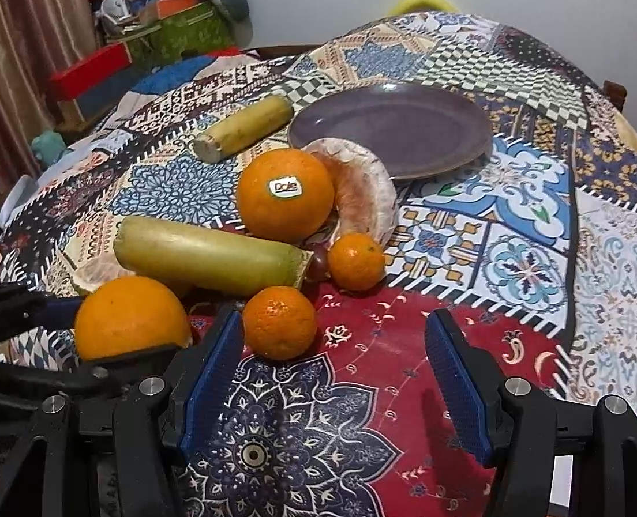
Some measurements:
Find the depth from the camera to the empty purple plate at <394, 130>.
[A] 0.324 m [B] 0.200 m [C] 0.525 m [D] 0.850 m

[A]

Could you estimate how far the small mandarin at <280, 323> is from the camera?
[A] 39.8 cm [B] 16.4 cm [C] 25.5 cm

[B]

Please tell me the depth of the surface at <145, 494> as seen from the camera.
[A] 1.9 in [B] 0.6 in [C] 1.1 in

[A]

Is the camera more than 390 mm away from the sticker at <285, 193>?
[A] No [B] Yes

[A]

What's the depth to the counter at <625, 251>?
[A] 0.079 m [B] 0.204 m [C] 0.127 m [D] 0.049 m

[B]

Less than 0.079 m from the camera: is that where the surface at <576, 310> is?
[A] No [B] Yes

[A]

